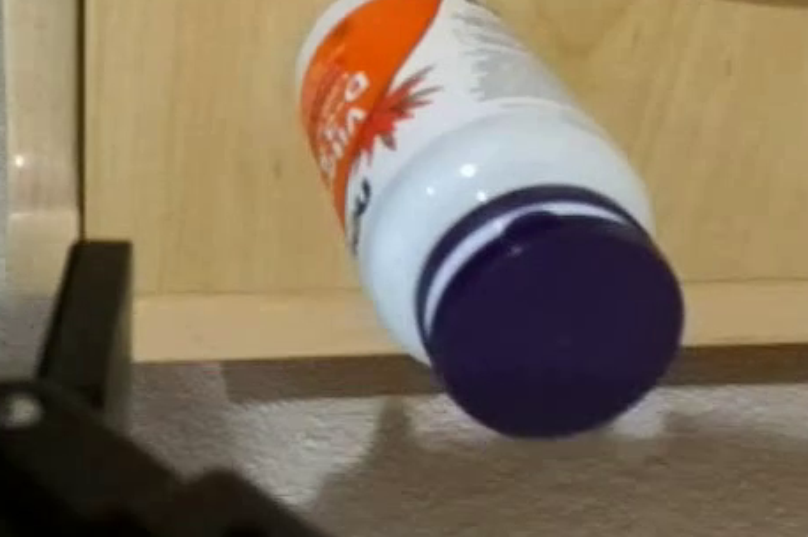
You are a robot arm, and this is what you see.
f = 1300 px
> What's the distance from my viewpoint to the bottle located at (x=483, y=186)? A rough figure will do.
The camera is 0.21 meters from the bottle located at (x=483, y=186).
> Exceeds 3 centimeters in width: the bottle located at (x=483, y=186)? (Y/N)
Y
